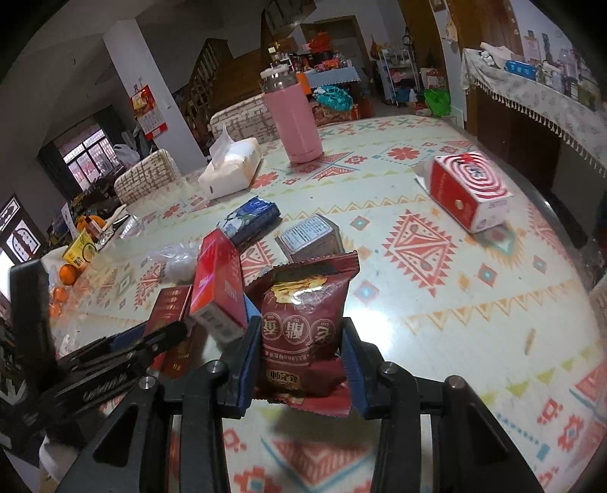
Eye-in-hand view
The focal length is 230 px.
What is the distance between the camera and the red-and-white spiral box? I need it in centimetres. 16.8 cm
